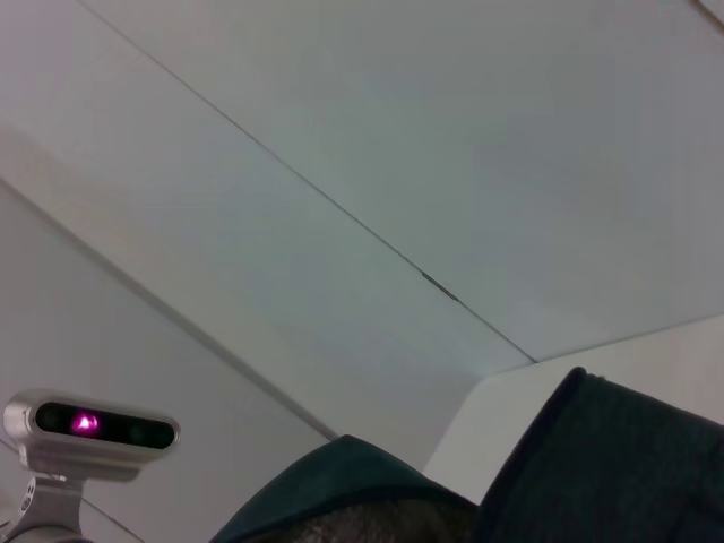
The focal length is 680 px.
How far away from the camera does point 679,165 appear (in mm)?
401

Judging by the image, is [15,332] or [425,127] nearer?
[425,127]

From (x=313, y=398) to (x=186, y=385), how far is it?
0.280 metres

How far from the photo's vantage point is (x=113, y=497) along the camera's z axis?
1239 mm

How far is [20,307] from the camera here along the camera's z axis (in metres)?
1.270

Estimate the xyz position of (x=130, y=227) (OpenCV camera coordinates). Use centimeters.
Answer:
(-34.9, -6.7, 100.5)

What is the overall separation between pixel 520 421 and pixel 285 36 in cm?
38.3

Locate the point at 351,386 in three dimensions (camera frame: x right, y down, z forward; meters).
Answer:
(-0.027, 0.165, 1.003)

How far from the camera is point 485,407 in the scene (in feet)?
2.321

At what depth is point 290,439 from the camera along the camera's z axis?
1.330 metres

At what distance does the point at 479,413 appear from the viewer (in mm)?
714

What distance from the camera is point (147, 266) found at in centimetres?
111.7

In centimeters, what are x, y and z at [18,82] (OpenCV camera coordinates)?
(-41.6, -22.8, 82.0)

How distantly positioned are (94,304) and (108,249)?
167 mm

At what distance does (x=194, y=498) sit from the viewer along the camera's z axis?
126.9cm

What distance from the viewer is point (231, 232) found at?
0.806m

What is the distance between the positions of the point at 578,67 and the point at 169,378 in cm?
108.4

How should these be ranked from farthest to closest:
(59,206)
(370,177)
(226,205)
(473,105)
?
1. (59,206)
2. (226,205)
3. (370,177)
4. (473,105)

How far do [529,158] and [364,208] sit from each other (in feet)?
0.600

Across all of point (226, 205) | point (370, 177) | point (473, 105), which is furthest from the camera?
point (226, 205)

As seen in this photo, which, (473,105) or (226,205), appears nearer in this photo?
(473,105)

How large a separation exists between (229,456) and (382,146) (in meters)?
0.934

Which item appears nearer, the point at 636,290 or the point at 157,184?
the point at 636,290
